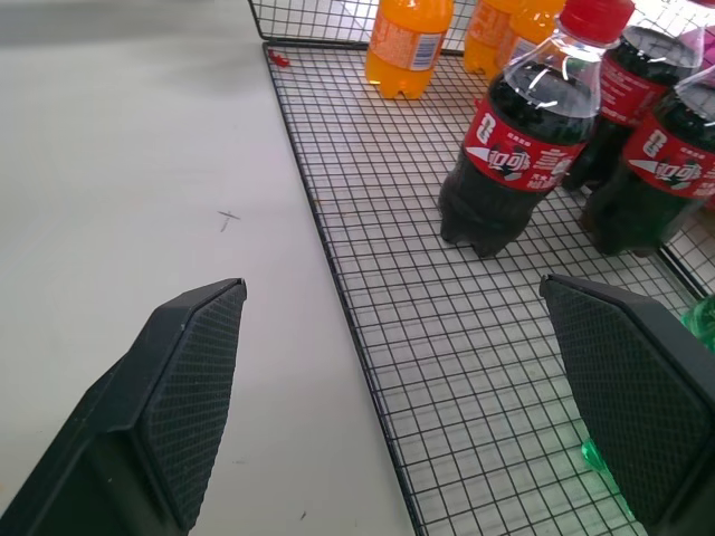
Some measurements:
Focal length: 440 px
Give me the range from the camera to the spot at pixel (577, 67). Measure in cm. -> About 21.8 centimetres.
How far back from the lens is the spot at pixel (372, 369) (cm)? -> About 23.7 centimetres.
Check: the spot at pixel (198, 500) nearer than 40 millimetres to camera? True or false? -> False.
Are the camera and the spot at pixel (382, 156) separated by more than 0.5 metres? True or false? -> False.
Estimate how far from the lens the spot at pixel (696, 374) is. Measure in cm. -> About 6.1 centimetres.
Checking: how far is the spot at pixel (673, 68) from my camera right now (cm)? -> About 28.2 centimetres.
